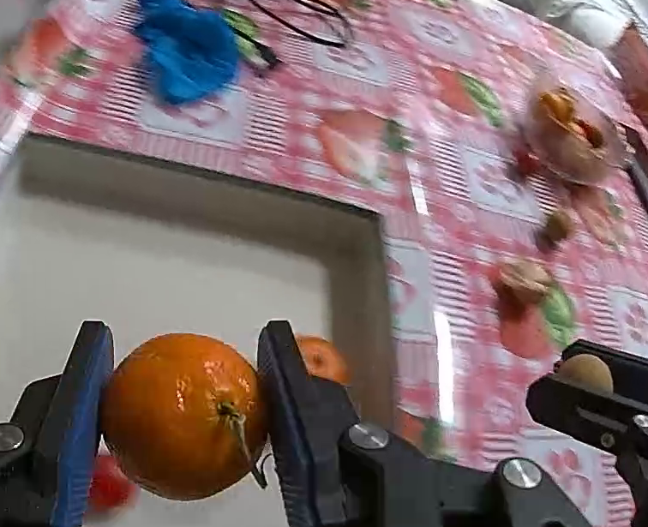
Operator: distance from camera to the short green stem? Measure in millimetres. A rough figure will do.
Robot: 95 mm.
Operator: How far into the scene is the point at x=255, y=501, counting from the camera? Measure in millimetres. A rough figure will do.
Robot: The depth is 211 mm.
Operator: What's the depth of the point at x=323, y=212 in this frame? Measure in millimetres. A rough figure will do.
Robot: The point at x=323, y=212 sits about 289 mm away.
